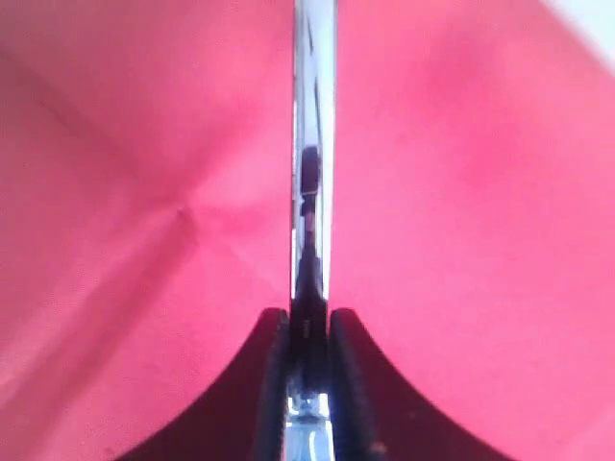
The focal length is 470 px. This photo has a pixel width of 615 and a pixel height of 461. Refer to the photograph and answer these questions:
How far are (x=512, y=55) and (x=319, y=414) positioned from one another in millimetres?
134

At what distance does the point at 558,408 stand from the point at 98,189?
0.595 ft

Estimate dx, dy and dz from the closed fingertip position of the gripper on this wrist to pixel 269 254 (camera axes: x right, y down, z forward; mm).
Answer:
(-14, -19, 48)

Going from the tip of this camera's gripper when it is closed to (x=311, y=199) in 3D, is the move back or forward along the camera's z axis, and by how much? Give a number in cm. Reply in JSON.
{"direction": "back", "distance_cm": 2.4}

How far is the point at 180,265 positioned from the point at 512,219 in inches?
4.68

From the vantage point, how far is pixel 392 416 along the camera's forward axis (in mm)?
72

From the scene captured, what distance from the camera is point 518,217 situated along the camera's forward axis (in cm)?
16.9

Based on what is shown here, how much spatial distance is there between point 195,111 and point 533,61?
0.118 m

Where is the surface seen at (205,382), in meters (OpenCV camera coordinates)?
(-0.035, 0.061, 0.169)

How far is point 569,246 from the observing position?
0.559ft

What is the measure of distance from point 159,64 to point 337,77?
0.201 ft

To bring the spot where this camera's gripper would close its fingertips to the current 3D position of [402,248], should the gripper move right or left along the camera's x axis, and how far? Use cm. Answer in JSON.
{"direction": "right", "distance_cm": 3.3}

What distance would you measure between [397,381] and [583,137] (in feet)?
0.425

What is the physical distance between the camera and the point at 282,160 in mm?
166

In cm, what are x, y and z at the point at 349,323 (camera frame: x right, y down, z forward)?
(1.0, 2.5, 10.6)

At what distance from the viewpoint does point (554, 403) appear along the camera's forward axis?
173mm

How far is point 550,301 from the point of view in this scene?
0.171m

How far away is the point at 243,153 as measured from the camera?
165 millimetres

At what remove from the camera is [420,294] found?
0.170 meters

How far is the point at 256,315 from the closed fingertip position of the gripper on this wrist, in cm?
5.2

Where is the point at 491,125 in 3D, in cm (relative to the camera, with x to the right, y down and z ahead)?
(6.5, -3.0, 16.7)

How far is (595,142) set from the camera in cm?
16.7
